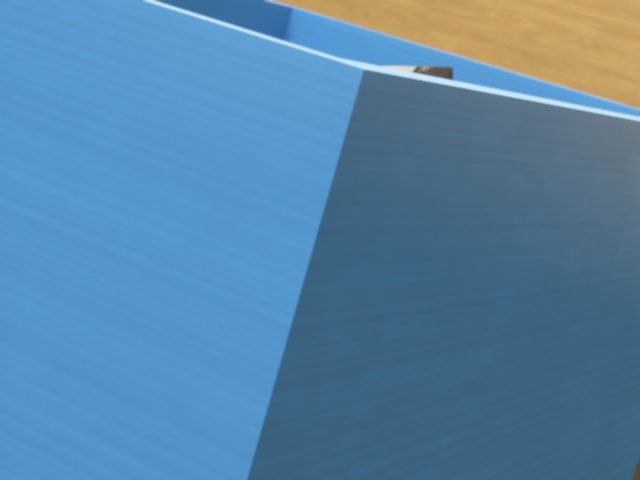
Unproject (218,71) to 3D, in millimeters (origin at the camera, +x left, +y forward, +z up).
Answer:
(18, 257, 31)

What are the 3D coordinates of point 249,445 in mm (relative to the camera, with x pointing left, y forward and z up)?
(13, 255, -37)

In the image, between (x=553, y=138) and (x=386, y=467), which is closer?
(x=386, y=467)

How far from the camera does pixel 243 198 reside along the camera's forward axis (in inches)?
10.03

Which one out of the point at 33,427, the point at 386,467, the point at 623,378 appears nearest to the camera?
the point at 33,427

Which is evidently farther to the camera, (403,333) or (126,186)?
(403,333)

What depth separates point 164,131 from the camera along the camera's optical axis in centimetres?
26.3

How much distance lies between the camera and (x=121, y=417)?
0.269 meters

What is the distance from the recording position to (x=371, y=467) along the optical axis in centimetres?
30.4

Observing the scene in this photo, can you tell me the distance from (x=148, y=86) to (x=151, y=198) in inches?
0.82

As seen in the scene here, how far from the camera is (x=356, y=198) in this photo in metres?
0.256

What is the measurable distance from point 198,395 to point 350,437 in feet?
0.139

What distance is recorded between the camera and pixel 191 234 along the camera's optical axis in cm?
26.0

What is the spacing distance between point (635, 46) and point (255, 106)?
2.733 meters

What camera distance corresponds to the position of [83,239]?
0.272m

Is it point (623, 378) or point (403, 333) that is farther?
point (623, 378)

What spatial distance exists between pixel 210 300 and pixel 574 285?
0.514ft

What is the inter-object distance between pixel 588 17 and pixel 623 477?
2.514 metres

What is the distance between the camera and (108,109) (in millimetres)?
269

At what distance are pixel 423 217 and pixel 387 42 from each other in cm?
28.6

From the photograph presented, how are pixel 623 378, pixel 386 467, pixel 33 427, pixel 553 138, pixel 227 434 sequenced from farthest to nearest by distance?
pixel 623 378
pixel 553 138
pixel 386 467
pixel 33 427
pixel 227 434

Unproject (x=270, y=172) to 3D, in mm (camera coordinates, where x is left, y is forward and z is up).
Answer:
(9, 252, 12)

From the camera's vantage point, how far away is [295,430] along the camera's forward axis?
0.873 feet
